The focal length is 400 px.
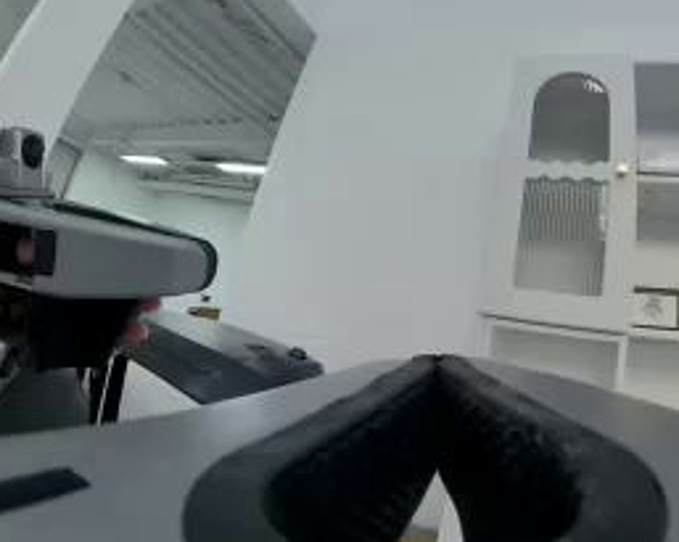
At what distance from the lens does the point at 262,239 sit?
1.512 meters

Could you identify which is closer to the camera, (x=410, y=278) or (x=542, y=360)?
(x=542, y=360)

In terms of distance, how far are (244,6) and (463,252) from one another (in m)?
1.552

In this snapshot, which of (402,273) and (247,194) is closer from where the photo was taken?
(402,273)

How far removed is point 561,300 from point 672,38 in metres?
0.949

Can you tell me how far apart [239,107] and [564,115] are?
2.736 metres

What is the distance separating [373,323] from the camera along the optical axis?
1182 mm

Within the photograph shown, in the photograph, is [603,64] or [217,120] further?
[217,120]

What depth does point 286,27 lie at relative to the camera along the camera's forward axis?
1.659 m

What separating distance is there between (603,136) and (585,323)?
401 mm

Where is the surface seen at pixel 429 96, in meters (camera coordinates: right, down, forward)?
(0.287, -0.581, 1.228)

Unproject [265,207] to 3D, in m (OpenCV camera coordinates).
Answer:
(-0.284, -0.232, 1.543)

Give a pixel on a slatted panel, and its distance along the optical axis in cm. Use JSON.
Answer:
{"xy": [566, 191], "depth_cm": 71.8}

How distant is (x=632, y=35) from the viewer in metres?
0.860

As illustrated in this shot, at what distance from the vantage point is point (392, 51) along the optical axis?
4.471ft

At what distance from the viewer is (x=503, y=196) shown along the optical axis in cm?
79.3

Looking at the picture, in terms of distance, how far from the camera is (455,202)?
1.104 meters

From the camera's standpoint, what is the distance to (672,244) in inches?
29.74
